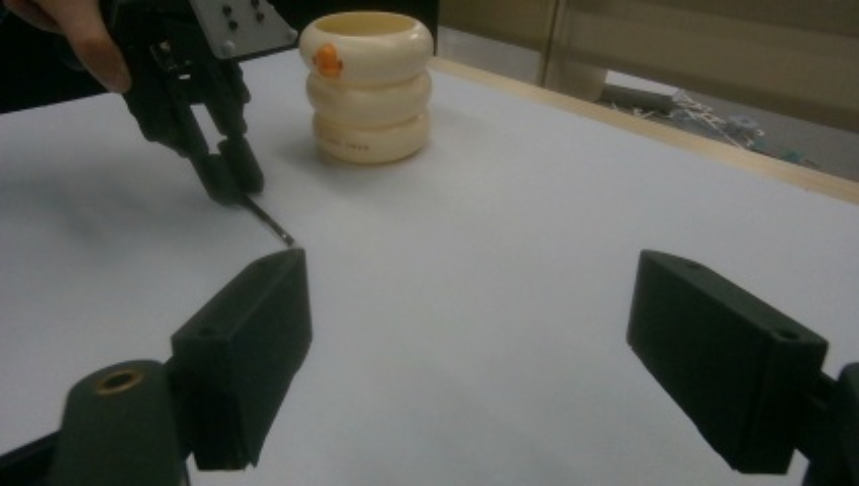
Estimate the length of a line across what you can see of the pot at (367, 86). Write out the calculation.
Actual size ≈ 9.6 cm
Opposite edges: (306, 89), (430, 89)
Apparent size = 430 - 306 = 124 px
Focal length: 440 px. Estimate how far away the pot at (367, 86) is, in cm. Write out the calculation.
Depth = focal length * actual size / apparent size = 440 * 9.6 / 124 = 34.1 cm
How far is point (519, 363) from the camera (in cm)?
21.9
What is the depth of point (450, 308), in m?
0.247
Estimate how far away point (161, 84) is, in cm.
25.6
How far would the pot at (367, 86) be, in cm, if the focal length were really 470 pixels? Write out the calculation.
Depth = focal length * actual size / apparent size = 470 * 9.6 / 124 = 36.4 cm
